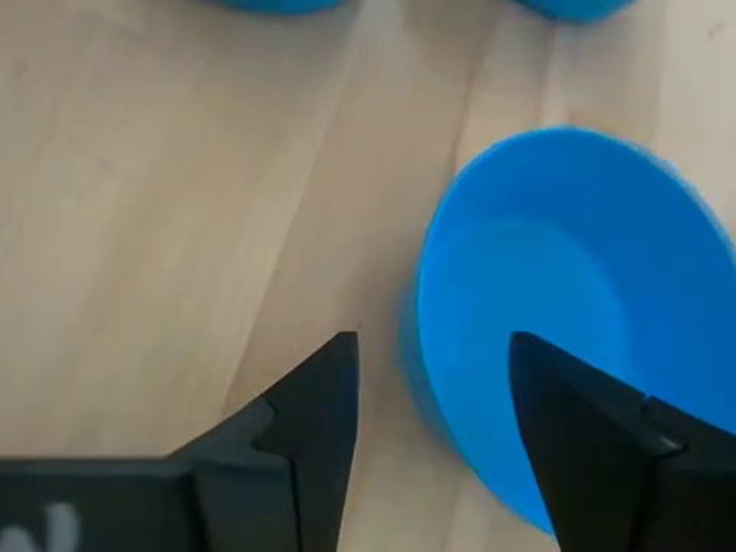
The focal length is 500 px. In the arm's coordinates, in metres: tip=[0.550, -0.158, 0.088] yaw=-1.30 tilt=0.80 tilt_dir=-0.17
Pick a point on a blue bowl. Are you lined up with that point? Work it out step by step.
Blue bowl: at (580, 252)
Going straight down, the gripper lands at: (326, 398)
Offset right in the image ≈ 0.104 m
Offset up in the image ≈ 0.064 m
Image right, in the arm's axes = (cos(yaw), sin(yaw)) = (cos(-1.30), sin(-1.30)) = (0.267, -0.964)
Image up, in the arm's axes = (-sin(yaw), cos(yaw)) = (0.964, 0.267)
Move = offset right * image right + offset up * image up = 0.104 * (0.267, -0.964) + 0.064 * (0.964, 0.267) = (0.089, -0.083) m
Target = tip + move = (0.550, -0.158) + (0.089, -0.083) = (0.639, -0.241) m
Distance to move = sqrt(0.089^2 + (-0.083)^2) = 0.122 m
Lined up (within 0.02 m)? 0.122 >= 0.02, so no
